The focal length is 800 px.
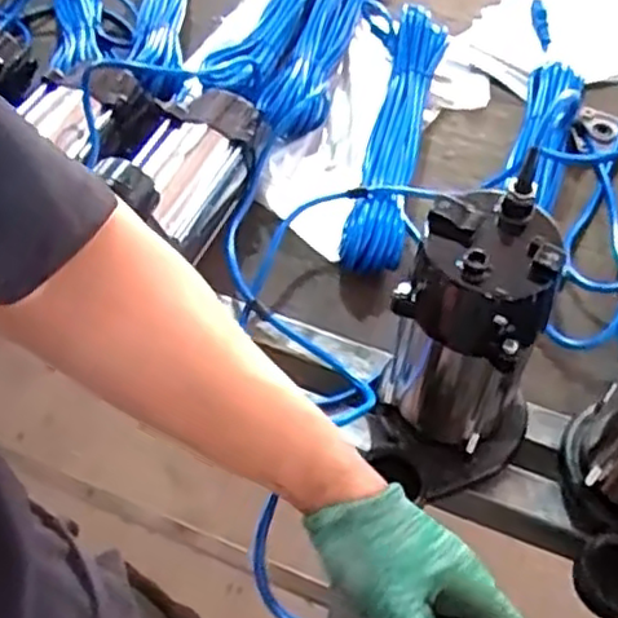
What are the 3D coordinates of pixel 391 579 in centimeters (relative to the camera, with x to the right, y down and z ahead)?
(4.7, 15.3, 46.0)

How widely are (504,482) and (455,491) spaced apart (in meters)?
0.04

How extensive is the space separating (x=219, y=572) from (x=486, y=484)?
899 mm

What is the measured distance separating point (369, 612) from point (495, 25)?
0.80 m

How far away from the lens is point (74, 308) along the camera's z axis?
1.434 feet

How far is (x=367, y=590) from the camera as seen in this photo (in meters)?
0.47

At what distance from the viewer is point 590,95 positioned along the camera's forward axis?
92.2 centimetres

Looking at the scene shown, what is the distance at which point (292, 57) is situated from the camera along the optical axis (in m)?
0.91

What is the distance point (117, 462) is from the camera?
1.60m

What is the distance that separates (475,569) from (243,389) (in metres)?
0.17

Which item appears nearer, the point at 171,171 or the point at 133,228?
the point at 133,228

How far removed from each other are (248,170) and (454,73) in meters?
0.32

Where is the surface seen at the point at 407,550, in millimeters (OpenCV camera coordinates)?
(57, 139, 468)

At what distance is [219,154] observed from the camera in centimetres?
78.0

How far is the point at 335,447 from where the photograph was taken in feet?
1.59

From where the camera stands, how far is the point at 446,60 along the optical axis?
0.95m

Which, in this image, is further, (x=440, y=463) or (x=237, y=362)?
(x=440, y=463)

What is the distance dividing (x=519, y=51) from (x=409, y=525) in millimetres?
706

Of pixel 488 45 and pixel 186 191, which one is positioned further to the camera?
pixel 488 45

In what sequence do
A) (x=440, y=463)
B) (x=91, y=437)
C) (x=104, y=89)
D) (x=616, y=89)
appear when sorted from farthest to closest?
1. (x=91, y=437)
2. (x=616, y=89)
3. (x=104, y=89)
4. (x=440, y=463)

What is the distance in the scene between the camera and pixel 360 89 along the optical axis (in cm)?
103.4

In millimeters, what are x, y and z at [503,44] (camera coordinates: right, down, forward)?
(245, -333, 986)

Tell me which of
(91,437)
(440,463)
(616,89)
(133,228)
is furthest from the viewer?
(91,437)
